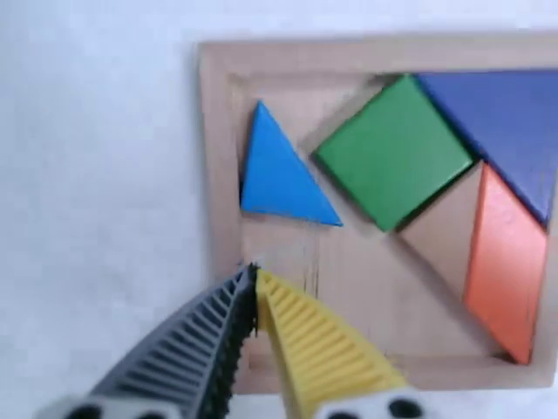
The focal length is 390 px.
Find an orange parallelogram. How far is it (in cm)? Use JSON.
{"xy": [503, 262], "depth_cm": 13.0}
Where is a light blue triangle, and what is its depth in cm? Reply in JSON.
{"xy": [277, 175], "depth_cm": 12.5}
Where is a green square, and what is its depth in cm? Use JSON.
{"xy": [393, 149], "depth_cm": 12.1}
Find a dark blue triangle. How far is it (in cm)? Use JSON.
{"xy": [506, 121], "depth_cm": 11.9}
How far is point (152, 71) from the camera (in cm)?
12.6
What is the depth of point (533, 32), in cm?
11.9
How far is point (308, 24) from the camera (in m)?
0.122
